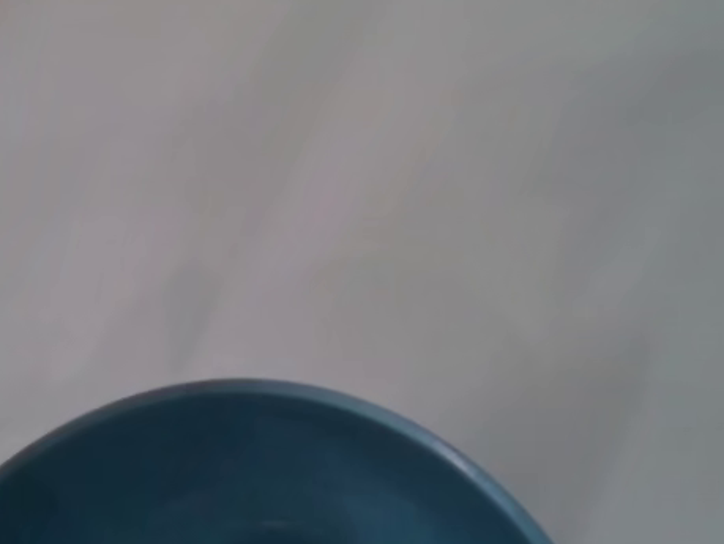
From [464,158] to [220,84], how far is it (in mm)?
123

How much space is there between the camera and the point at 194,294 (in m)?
0.365

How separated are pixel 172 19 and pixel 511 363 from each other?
243 millimetres

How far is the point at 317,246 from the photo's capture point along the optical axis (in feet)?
1.165

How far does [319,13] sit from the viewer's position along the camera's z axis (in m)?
0.414

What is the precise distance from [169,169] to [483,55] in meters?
0.137

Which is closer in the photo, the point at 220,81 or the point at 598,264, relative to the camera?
the point at 598,264

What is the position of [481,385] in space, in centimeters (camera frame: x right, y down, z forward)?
(3.8, 3.7, 30.5)

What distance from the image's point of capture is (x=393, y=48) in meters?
0.391

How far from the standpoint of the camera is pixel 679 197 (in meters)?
0.317

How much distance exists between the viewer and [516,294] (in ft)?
1.041

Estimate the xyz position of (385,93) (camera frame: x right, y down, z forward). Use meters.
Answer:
(0.009, -0.071, 0.380)

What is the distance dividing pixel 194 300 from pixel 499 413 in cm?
12.9

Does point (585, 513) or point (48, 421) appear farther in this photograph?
point (48, 421)

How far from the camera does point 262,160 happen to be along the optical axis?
386mm

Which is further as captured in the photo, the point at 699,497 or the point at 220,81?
the point at 220,81

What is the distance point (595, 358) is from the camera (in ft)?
0.975
